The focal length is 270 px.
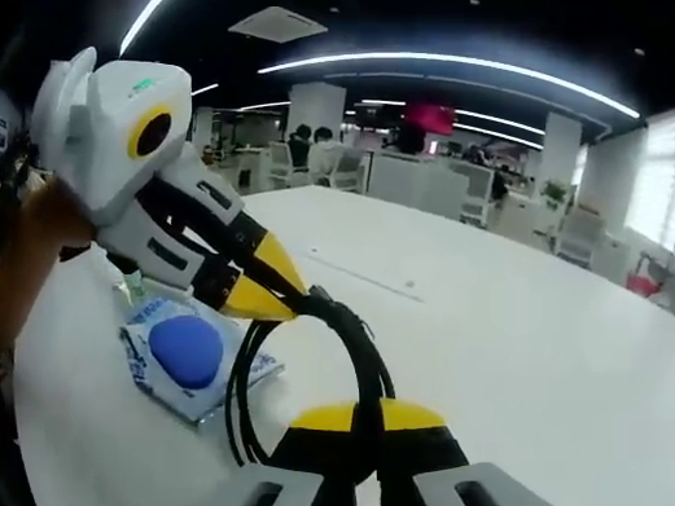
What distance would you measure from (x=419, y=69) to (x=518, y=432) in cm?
509.7

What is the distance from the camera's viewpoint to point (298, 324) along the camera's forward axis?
332 mm

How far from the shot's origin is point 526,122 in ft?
13.132

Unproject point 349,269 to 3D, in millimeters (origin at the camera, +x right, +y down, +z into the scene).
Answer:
(20, 29, 479)

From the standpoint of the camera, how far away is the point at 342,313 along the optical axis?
15.7 centimetres

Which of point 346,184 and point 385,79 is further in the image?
point 385,79

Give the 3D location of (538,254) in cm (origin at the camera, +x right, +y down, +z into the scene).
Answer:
(62.9, -1.0, 70.5)

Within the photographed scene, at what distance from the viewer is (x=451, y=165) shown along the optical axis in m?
2.200

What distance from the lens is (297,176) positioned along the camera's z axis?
11.245 ft

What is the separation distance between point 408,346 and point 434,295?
0.465ft

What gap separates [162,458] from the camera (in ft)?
0.468

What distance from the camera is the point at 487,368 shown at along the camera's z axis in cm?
27.2

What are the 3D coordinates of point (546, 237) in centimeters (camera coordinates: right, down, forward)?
(227.1, -23.0, 240.2)

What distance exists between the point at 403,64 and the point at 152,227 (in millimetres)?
4947

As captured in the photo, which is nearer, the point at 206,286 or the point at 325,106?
the point at 206,286

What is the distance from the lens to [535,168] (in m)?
4.253

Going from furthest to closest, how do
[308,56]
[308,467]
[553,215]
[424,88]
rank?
[424,88]
[308,56]
[553,215]
[308,467]

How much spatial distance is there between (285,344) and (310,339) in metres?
0.030

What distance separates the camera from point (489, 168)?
211.9 centimetres

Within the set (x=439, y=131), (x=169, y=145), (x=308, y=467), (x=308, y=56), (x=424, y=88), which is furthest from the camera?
(x=424, y=88)

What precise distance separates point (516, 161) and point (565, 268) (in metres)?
5.055

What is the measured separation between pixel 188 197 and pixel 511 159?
5.790 meters

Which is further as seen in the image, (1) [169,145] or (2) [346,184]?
(2) [346,184]
